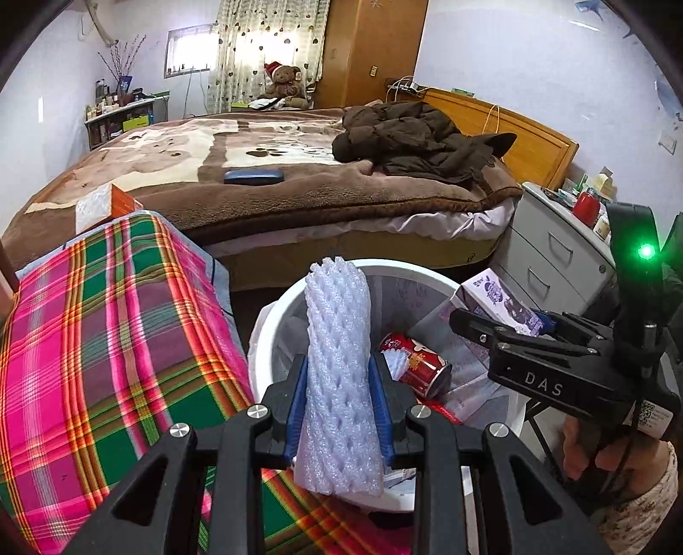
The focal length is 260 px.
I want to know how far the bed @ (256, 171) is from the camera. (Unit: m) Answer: 0.576 m
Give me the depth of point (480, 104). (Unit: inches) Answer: 37.3 in
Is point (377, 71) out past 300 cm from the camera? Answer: No
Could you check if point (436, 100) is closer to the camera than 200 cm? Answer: Yes
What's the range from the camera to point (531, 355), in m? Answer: 0.098 m
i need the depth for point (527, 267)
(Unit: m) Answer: 0.659 m
